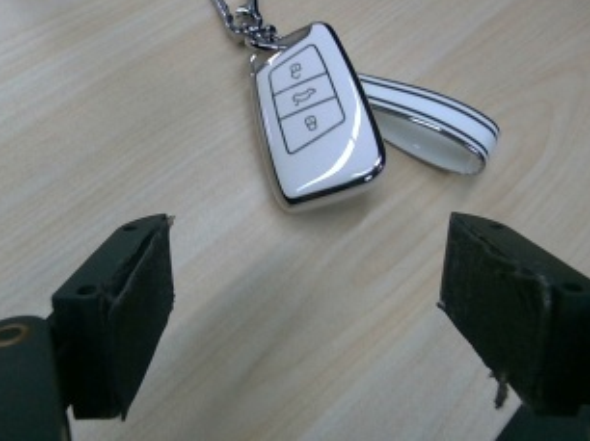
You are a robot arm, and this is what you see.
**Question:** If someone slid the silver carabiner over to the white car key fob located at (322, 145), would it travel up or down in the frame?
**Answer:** Down

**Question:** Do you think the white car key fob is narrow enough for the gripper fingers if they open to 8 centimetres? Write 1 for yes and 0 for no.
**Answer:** 1

